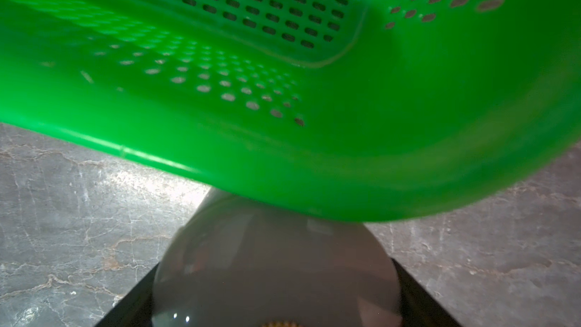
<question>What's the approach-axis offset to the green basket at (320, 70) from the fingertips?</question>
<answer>78 mm in the pointing direction.</answer>
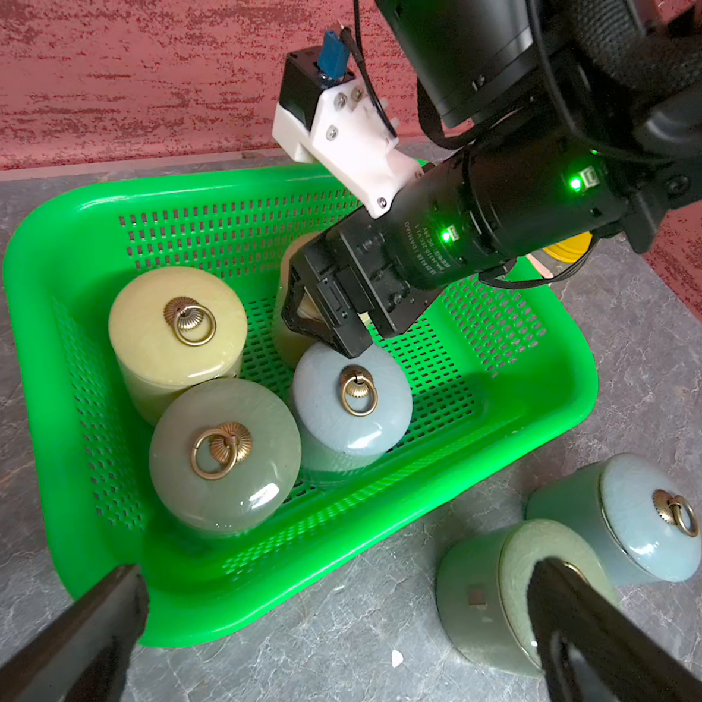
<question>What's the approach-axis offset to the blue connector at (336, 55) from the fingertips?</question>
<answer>192 mm in the pointing direction.</answer>
